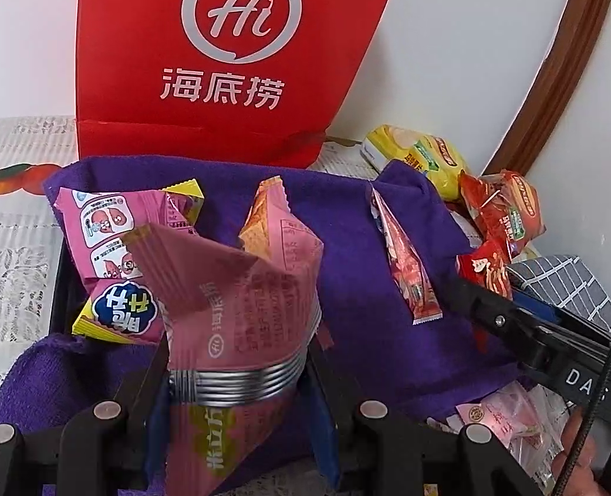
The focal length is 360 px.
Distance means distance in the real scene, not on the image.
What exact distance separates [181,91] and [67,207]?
131mm

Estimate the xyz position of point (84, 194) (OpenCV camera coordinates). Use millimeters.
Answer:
(-109, -27, 153)

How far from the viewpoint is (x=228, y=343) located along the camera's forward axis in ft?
0.27

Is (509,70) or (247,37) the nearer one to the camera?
(247,37)

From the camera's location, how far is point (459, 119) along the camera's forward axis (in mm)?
540

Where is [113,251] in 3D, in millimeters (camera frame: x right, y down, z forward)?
(-88, 2, 150)

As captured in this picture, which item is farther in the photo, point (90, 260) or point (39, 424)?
point (90, 260)

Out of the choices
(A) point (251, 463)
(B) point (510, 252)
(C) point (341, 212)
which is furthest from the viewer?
(B) point (510, 252)

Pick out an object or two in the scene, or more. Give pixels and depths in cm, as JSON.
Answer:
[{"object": "red paper bag", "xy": [222, 19], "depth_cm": 20.5}, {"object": "purple towel", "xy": [363, 342], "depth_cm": 23.6}, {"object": "pink snack packet", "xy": [239, 312], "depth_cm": 8.5}]

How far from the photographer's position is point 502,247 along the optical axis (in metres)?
0.39

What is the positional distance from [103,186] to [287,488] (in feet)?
0.74

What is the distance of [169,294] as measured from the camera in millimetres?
80

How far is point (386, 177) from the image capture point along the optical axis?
36.8 centimetres

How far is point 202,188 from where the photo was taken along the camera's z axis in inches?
10.32

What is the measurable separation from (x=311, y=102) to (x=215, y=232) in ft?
0.46

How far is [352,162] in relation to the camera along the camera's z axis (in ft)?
1.43

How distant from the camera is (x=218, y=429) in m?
0.08

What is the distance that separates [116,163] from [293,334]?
207 mm
